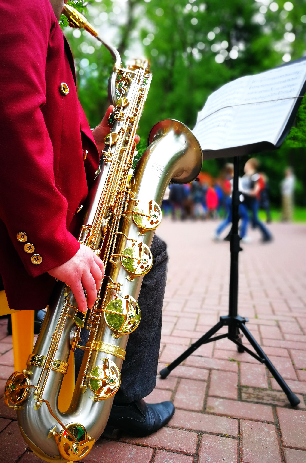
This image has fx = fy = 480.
**In this image, is the black leather shoe at pixel (x=139, y=417) narrower than 0.06 meters? Answer yes or no.**
no

**From the image, estimate how long the red brick at pixel (x=167, y=439) really is. (Unit: meters) A rough figure will do. Reply in plain English.**
Looks like 0.2 meters.

**Which is closest to the camera between the dark grey trousers at pixel (x=143, y=333) and the music stand at pixel (x=233, y=309)? Reply in plain English.**
The dark grey trousers is nearer.

